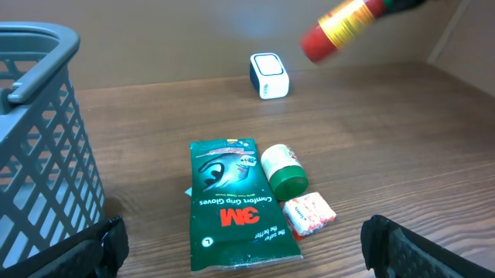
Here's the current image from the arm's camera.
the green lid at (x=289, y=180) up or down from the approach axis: down
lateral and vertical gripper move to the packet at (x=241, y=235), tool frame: 0.009 m left, then 0.193 m down
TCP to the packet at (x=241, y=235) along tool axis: 0.176 m
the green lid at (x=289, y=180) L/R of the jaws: right
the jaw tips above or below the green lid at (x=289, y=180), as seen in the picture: below
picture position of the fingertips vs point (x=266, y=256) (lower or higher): higher
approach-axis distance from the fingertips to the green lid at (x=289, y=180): 0.275 m
